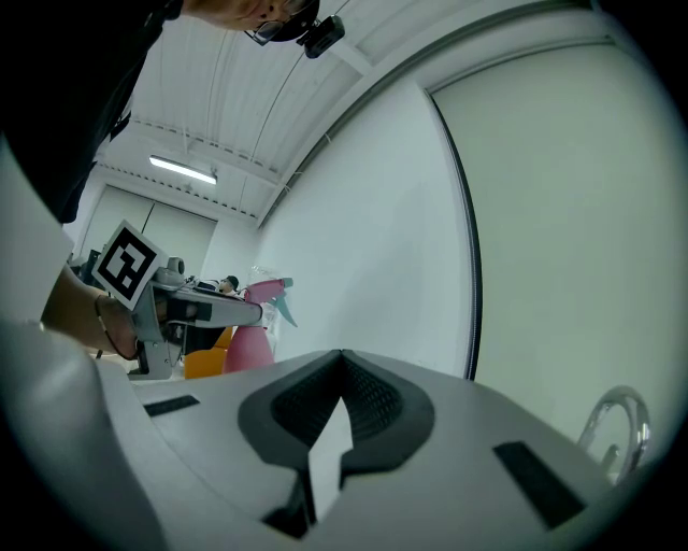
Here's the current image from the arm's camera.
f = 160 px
how far apart the point at 352,342 and the point at 297,321
Give it in inches. Digits only.
Answer: 18.0
Determine whether the point at 435,361 is positioned at a distance of less than 20 in from the camera. (yes/no)
Answer: yes
I need to know: is the point at 309,302 nearer the camera than the point at 461,298 is? (yes/no)
Answer: no
Could you estimate how far the point at 297,321 is from the camera? Give it in inches. Digits only.
Answer: 33.5
Between the point at 417,151 and the point at 460,290, what's closest to the camera?
Answer: point at 460,290
Find the depth of the point at 352,342. Give it in inches. Digits only.
Answer: 19.5
